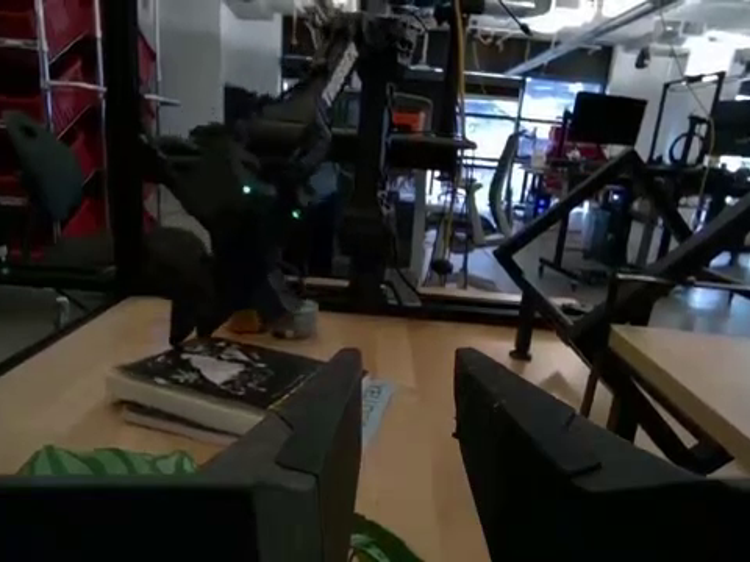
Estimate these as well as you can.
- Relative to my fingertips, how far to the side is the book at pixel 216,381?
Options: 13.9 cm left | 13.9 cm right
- 13.9 cm left
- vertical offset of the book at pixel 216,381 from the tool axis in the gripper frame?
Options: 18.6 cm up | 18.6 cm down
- 18.6 cm down
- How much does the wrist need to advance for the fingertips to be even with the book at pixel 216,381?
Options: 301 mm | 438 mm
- 301 mm
